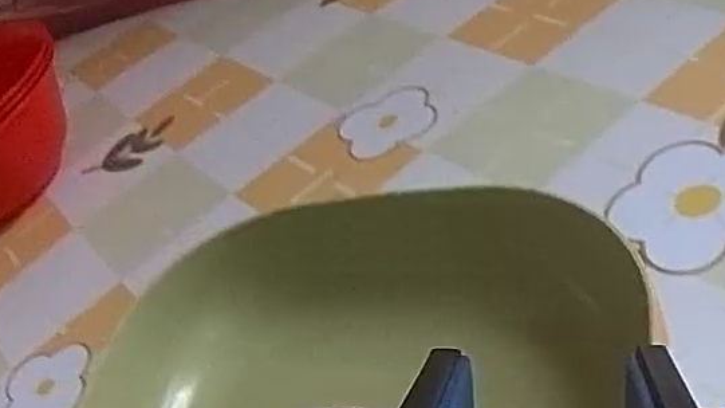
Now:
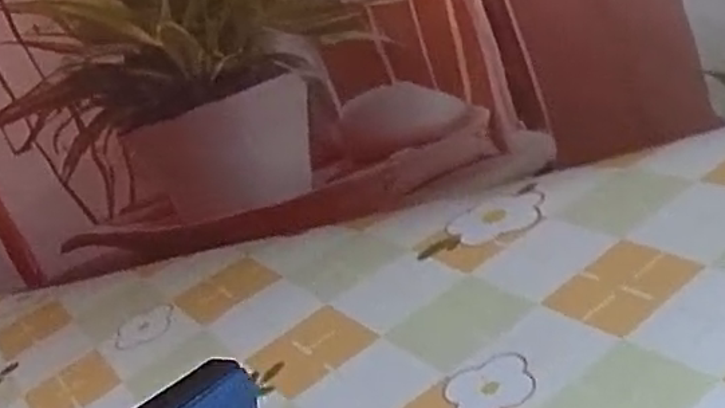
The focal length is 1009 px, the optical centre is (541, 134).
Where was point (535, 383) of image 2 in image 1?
[436, 113]
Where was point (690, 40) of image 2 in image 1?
out of view
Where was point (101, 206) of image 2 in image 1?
out of view
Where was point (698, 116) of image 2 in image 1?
out of view
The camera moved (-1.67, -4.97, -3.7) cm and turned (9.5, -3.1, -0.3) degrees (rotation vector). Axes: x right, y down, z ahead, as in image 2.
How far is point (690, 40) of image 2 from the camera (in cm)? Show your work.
In image 1: out of view, so can't triangulate
Depth by eye: about 68.3 cm
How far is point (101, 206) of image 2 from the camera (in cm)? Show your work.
In image 1: out of view, so can't triangulate
Depth by eye: about 70.4 cm
